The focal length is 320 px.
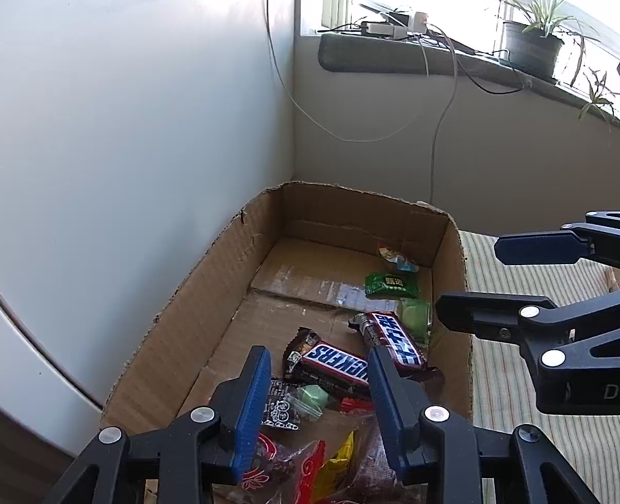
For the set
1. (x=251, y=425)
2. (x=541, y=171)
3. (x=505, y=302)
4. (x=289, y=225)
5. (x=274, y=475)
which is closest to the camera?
(x=251, y=425)

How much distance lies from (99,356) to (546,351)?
0.766 feet

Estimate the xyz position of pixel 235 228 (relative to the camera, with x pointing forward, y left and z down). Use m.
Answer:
(0.244, 0.058, -0.018)

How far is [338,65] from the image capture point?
0.54 metres

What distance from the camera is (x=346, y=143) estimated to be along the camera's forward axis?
2.090 feet

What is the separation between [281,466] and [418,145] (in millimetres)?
621

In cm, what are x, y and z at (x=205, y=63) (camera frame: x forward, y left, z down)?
(25.2, 10.0, -18.0)

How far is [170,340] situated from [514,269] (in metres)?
0.33

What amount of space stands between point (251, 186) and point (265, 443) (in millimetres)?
369

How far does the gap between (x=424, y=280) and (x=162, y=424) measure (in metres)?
0.24

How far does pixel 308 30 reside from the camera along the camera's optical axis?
1.842ft

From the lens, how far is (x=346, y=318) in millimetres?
242

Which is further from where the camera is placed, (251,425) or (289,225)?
(289,225)

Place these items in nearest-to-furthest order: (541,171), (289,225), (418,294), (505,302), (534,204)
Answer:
(505,302) → (418,294) → (289,225) → (541,171) → (534,204)

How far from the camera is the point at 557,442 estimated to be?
0.488ft

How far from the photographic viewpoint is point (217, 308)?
0.22m

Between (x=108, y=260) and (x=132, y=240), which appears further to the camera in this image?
(x=132, y=240)

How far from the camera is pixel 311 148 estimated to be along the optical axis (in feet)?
2.18

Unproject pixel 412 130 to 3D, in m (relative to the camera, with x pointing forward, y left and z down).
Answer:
(0.586, -0.205, -0.248)

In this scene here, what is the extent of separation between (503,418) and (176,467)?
218 mm

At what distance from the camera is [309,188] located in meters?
0.28

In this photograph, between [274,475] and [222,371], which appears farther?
[222,371]

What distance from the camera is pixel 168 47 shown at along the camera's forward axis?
19.2cm
